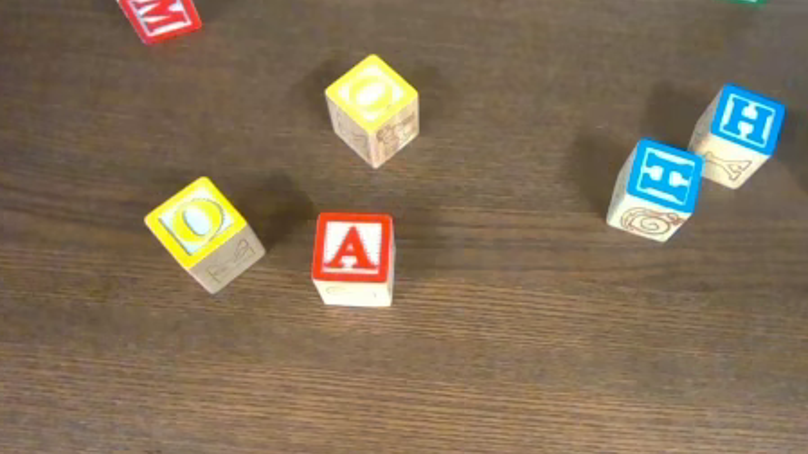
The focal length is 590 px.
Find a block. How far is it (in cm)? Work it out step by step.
Position in the image: (198, 224)
Edge pixels: (173, 197), (240, 275)
Size in the image = sqrt((240 - 173)**2 + (275 - 197)**2) = 103 px
Actual size ~ 4.2 cm
Distance from the camera = focal length * actual size / size in the image = 590 * 4.2 / 103 = 24.1 cm
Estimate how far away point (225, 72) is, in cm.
29.4
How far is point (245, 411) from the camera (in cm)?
24.4
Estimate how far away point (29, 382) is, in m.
0.243
